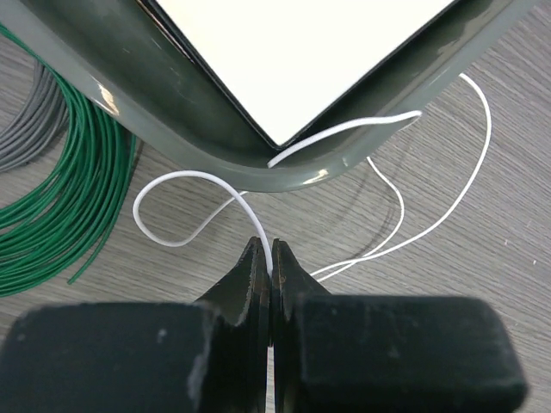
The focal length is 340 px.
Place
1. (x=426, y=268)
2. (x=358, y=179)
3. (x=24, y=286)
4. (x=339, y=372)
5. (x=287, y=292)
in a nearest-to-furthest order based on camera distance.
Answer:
(x=339, y=372) < (x=287, y=292) < (x=24, y=286) < (x=358, y=179) < (x=426, y=268)

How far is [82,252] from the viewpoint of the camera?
0.537 feet

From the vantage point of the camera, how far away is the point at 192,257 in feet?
0.598

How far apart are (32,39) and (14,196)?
0.088 meters

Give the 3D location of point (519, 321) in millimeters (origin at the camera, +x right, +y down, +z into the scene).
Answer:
(186, 86, 255)

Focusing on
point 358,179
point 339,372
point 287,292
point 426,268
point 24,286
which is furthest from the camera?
point 426,268

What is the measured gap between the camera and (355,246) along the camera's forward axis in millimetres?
207

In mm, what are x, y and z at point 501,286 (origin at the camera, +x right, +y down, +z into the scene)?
(164, 57, 244)

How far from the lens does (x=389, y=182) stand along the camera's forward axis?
206mm

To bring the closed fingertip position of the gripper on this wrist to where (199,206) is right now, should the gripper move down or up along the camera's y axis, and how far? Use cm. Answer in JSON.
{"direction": "up", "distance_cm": 1.9}

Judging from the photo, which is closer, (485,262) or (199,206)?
(199,206)

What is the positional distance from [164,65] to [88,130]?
4.5 centimetres

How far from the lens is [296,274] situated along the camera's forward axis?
101 millimetres

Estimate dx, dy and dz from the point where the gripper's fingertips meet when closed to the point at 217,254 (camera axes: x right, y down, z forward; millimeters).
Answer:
(-29, 7, 36)

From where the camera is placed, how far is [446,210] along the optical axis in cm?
22.0

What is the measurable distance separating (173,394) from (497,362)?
0.030m

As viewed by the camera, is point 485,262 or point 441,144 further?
point 485,262

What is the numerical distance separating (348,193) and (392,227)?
0.039 metres

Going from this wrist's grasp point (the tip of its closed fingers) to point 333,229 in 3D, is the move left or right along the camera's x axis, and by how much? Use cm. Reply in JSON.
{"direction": "right", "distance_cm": 3.7}

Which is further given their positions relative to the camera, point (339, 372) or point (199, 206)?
point (199, 206)

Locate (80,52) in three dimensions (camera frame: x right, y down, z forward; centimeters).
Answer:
(-5.8, -4.6, 10.0)

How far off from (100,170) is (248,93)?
0.261 feet

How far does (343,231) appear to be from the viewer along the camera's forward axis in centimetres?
20.3

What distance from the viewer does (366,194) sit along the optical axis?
0.203 meters

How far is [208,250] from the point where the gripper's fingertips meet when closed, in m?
0.048

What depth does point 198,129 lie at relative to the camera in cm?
15.9

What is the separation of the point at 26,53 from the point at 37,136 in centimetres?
3.6
